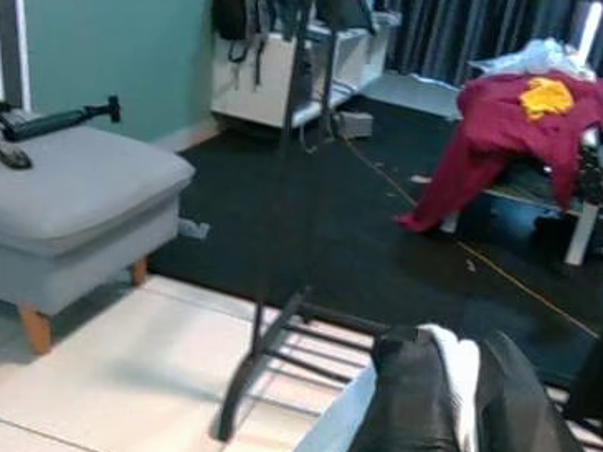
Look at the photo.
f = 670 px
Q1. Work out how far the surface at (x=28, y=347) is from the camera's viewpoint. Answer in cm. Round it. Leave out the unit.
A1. 140

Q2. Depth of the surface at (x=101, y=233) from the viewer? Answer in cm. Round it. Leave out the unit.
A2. 132

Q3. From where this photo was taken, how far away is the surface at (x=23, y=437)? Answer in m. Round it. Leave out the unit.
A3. 1.16

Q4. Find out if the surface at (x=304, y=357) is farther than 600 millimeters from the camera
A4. Yep.

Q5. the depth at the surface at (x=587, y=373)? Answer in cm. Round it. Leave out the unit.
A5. 112

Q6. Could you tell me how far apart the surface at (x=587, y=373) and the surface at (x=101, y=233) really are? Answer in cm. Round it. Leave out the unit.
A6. 93

